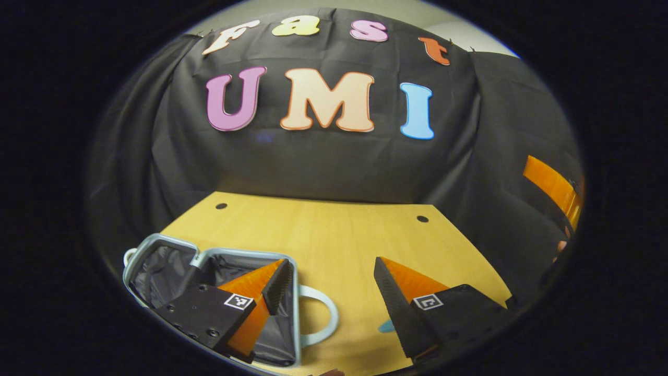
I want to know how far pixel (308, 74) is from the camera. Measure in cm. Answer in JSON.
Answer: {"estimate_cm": 45.8}
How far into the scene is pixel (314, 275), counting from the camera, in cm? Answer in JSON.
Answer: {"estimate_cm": 33.7}
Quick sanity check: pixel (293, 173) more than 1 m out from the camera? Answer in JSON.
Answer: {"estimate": false}
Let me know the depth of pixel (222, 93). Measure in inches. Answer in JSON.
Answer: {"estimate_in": 17.5}
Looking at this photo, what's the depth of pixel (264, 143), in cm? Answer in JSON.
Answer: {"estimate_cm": 57.3}
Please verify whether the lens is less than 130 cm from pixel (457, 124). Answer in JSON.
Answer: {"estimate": true}
